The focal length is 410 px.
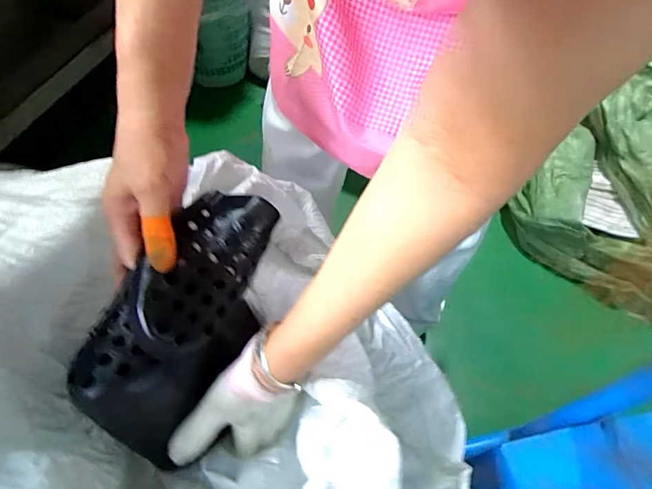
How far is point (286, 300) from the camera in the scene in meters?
0.419

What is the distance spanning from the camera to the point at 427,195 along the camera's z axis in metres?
0.224

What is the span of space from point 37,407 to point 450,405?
38.8 centimetres

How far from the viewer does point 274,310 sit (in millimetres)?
413

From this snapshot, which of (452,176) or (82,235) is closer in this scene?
(452,176)

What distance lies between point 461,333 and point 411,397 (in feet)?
1.758

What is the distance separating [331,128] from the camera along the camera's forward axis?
1.497ft

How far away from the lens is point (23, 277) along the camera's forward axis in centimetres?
38.4

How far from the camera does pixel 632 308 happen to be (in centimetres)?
86.4

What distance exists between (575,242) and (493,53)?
86.3 centimetres

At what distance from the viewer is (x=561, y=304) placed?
907mm

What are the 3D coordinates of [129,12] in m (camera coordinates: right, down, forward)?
(-0.139, -0.163, 0.288)

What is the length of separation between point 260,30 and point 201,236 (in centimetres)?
100.5

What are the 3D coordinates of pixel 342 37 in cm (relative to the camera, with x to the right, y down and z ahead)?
(1.5, -20.0, 39.7)

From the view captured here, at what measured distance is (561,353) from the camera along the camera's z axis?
2.889ft

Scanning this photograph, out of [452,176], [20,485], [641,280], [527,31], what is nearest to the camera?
[527,31]

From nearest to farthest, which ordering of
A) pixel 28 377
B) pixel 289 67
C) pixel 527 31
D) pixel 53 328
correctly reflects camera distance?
pixel 527 31, pixel 28 377, pixel 53 328, pixel 289 67

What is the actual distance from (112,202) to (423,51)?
12.99 inches

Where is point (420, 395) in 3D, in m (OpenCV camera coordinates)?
(0.100, 0.161, 0.430)

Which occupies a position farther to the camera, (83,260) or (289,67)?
(289,67)

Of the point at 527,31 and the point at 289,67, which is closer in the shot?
the point at 527,31

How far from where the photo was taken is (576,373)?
2.811ft

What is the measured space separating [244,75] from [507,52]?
120.0cm
